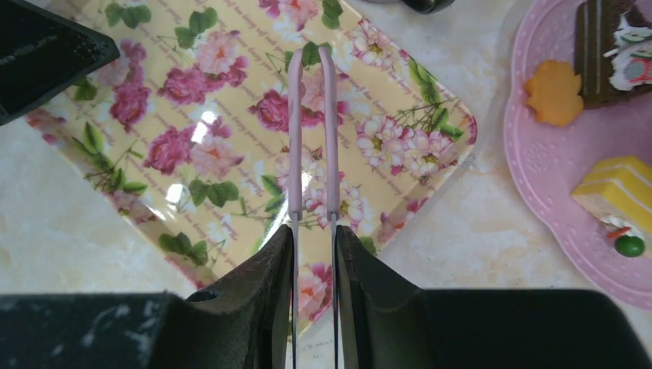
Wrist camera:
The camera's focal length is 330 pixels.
> how much further does the gripper need to advance to be level with the yellow flowery tray located at column 166, row 126
1) 110 millimeters
2) 175 millimeters
1
> Is the yellow cake slice located at column 612, row 192 at a distance of less than 100 millimeters from the tips of the gripper fingers?
1) Yes
2) No
2
> Where is the yellow flowery tray located at column 166, row 126 left-right relative to the gripper fingers, and how far?
1) left by 113 millimeters
2) right by 113 millimeters
1
